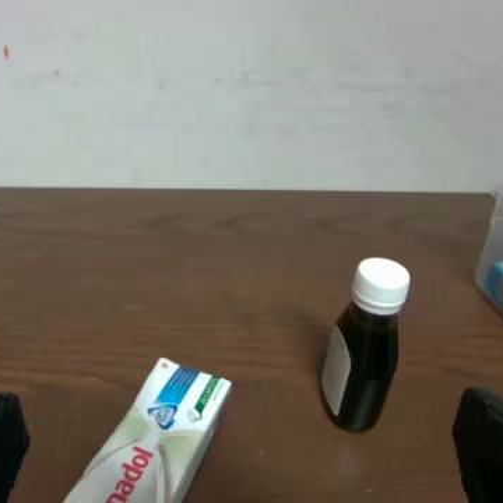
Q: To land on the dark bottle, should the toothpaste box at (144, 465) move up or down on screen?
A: Up.
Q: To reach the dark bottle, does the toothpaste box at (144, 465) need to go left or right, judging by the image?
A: Right.
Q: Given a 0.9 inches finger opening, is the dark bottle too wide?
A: Yes.
